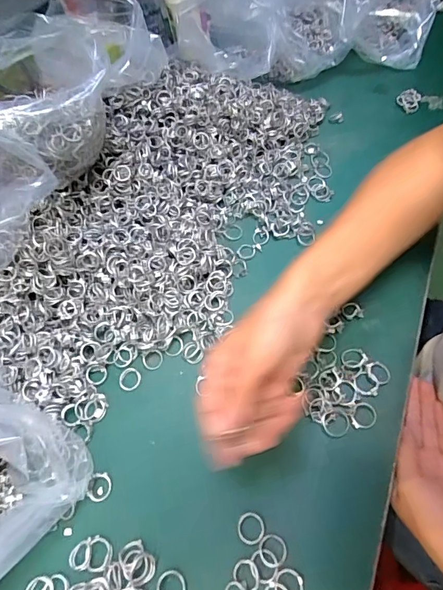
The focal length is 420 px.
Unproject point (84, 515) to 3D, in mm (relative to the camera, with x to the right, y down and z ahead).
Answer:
(-119, 187, 387)

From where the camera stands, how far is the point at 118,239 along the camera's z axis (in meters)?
0.492

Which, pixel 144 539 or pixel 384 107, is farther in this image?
pixel 384 107

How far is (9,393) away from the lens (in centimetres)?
43.9

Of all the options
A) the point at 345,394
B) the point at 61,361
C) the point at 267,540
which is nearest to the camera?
the point at 267,540

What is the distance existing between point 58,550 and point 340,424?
0.852 ft

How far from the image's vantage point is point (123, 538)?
0.372 meters

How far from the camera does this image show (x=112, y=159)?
515 mm

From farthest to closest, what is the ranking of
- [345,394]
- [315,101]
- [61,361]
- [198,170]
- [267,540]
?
[315,101] → [198,170] → [61,361] → [345,394] → [267,540]

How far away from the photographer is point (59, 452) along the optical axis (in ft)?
1.300

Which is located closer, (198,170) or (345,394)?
(345,394)

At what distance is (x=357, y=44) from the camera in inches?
24.87

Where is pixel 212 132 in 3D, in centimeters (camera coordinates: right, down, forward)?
(-1.3, -22.3, 54.6)

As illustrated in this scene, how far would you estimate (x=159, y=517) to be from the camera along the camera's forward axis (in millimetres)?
377

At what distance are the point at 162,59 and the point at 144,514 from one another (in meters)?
0.535

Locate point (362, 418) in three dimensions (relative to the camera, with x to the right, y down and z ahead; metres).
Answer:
(0.124, 0.106, 0.390)

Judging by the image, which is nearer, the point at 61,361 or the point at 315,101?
the point at 61,361

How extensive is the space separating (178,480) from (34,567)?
133 millimetres

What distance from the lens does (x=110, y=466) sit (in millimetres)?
404

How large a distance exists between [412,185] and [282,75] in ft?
1.331

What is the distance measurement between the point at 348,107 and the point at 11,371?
1.848 feet

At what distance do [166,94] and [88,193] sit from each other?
0.597ft

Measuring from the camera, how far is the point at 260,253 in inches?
19.53
